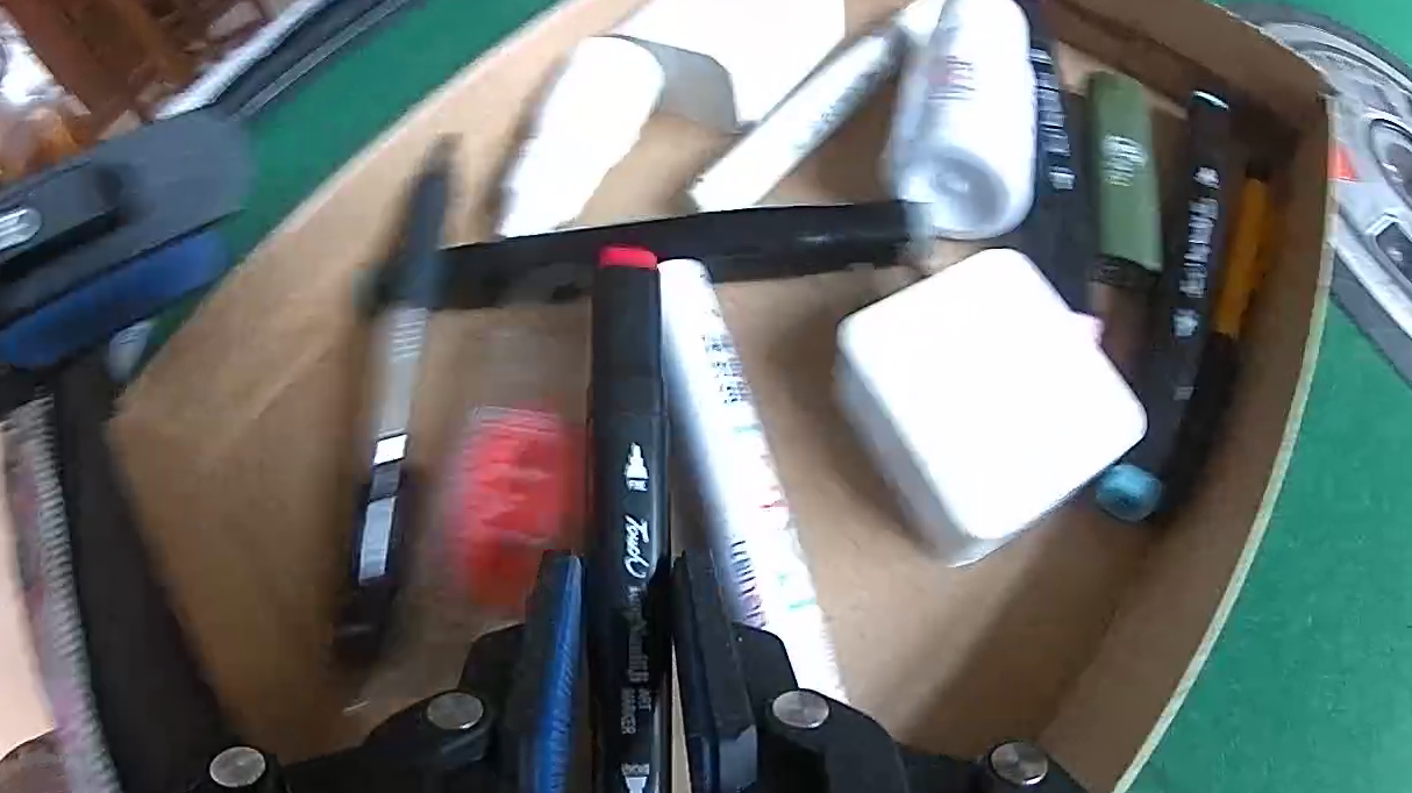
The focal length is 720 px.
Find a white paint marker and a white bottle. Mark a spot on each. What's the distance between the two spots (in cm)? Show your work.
White paint marker: pixel (734, 473), depth ≈ 12.3 cm
White bottle: pixel (961, 112), depth ≈ 14.2 cm
Offset in the image plane ≈ 9.6 cm
Depth offset = 14.2 − 12.3 = 1.9 cm
Straight-line distance = √(offset in the image plane² + depth offset²) = √(9.6² + 1.9²) = 9.8 cm
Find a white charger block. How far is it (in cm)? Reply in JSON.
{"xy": [985, 401], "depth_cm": 11.9}
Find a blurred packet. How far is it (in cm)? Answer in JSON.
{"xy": [507, 495], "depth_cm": 14.4}
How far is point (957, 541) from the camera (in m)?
0.118
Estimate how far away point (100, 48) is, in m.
1.687
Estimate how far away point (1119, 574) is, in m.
0.117
